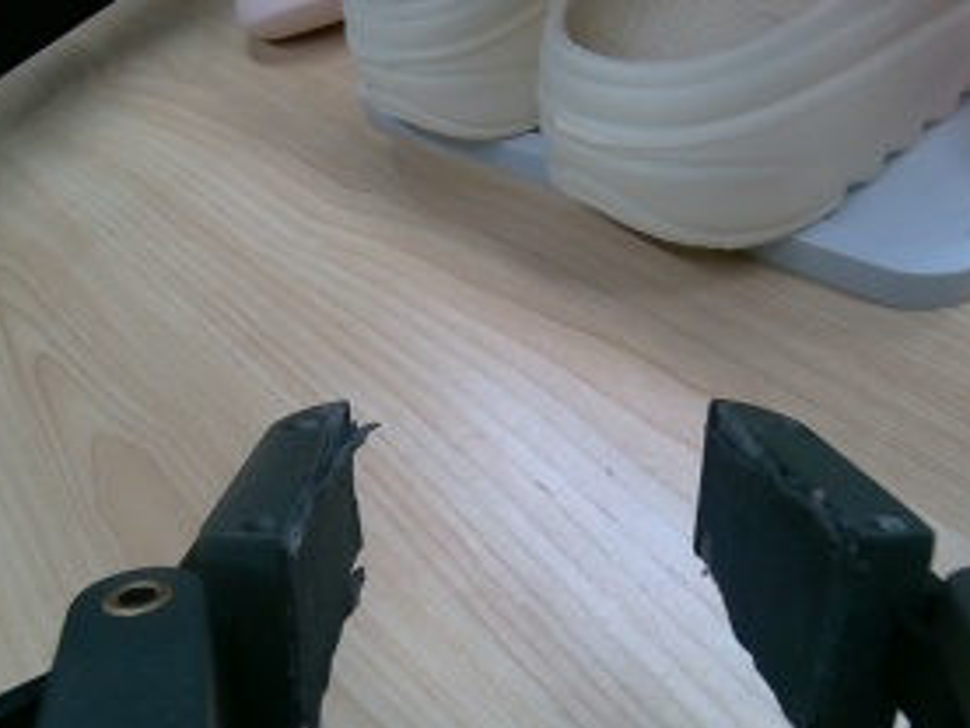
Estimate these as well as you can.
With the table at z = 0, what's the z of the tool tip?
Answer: approx. 0.073 metres
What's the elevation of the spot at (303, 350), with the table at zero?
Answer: approx. 0.000 metres
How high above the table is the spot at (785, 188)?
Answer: approx. 0.031 metres
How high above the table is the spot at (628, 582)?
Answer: approx. 0.000 metres
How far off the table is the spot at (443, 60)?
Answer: approx. 0.046 metres
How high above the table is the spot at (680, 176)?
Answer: approx. 0.042 metres
